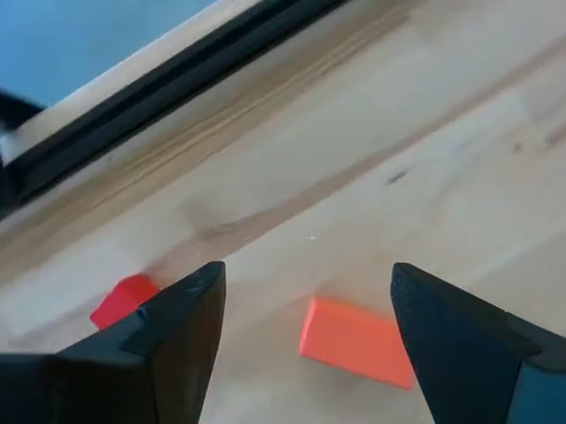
Is the spot at (407, 343) less than 140 millimeters from the camera? Yes
Distance from camera to the spot at (50, 256): does it exceed 510 millimeters? No
Determine whether the spot at (565, 156) is located at a distance greater than 100 millimeters from the camera. Yes
